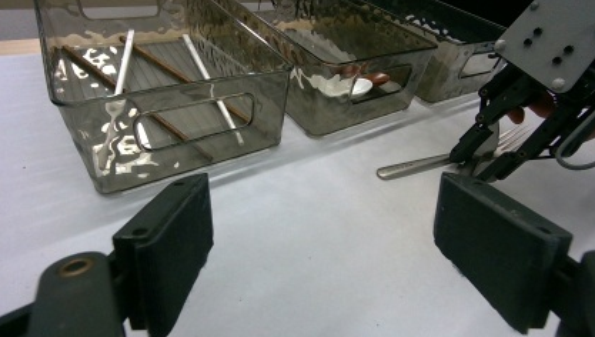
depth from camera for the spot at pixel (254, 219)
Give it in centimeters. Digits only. 22.2
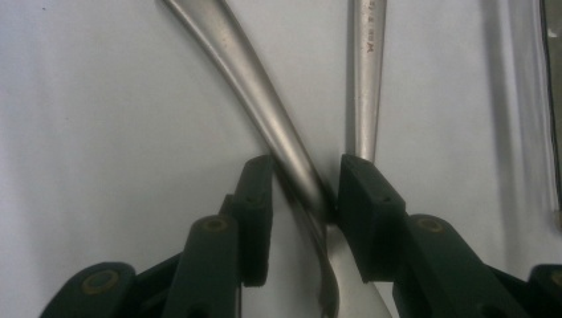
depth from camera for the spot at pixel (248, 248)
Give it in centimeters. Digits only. 6.8
